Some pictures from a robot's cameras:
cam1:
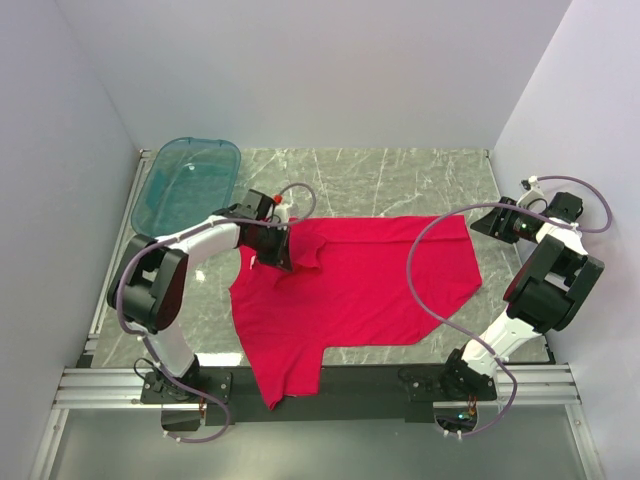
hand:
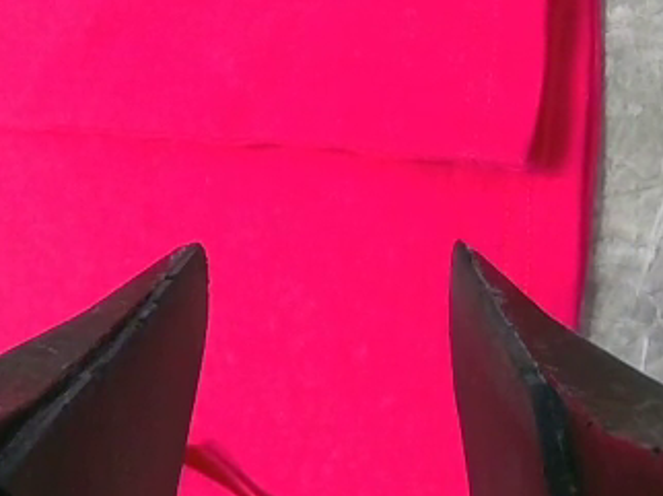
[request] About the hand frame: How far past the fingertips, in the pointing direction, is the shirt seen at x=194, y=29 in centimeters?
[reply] 13.1 cm
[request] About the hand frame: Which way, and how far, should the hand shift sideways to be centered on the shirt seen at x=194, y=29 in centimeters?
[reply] Left 5.0 cm
